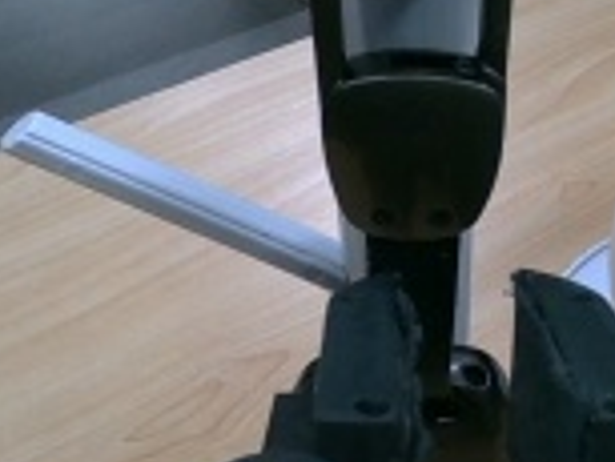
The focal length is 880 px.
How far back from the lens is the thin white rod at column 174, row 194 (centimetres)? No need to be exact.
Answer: 13 cm
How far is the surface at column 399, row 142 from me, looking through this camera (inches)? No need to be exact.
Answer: 4 in
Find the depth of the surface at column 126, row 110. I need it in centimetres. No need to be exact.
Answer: 44 cm
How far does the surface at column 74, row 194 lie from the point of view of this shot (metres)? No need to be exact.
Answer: 0.39 m
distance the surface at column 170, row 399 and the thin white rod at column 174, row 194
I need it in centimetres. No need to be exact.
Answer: 18 cm
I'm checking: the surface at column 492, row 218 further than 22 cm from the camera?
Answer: yes
